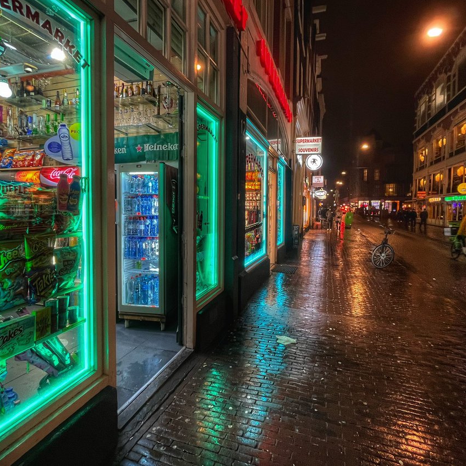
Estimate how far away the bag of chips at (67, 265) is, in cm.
241.0
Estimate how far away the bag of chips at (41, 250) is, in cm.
221.1
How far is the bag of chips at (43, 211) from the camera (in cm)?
224.8
